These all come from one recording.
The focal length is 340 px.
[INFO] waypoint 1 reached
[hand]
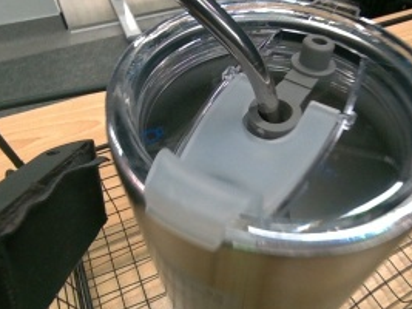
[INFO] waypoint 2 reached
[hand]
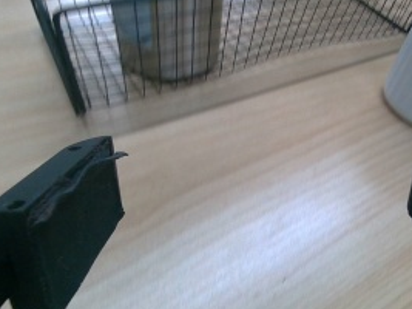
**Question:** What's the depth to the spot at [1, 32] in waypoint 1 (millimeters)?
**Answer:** approx. 1500 millimeters

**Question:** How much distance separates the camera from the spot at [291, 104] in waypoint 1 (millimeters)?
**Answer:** approx. 85 millimeters

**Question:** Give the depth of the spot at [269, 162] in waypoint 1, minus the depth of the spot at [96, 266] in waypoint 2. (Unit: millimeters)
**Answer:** -108 millimeters

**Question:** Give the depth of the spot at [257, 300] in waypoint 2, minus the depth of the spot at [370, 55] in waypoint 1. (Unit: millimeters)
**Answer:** 77 millimeters

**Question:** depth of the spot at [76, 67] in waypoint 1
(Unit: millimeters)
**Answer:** approx. 1390 millimeters

